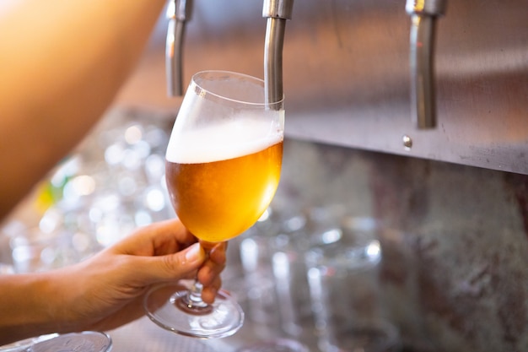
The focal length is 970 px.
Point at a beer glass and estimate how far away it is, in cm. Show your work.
Location: (218, 185)
Opposite edges: (191, 334), (239, 73)
Size in the image = √((239 − 191)² + (334 − 73)²) = 265 px
Actual size ≈ 18.3 cm
Depth = focal length × actual size / size in the image = 970 × 18.3 / 265 = 67.0 cm
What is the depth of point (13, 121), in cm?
62.6
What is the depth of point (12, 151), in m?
0.63
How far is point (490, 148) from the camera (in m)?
0.66
